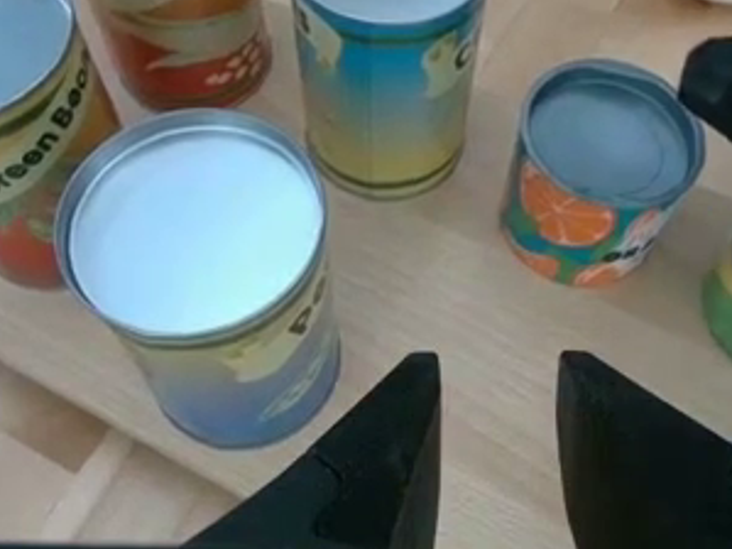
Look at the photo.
Prompt: Is the teal-labelled can at (605, 162) narrow enough to fit between fingers with a 4cm opening?
(a) No
(b) Yes
Response: a

Prompt: To get to the teal-labelled can at (605, 162) in this view, which way must the white-topped can at (194, 207) slide, left or right?
(a) left
(b) right
Response: b

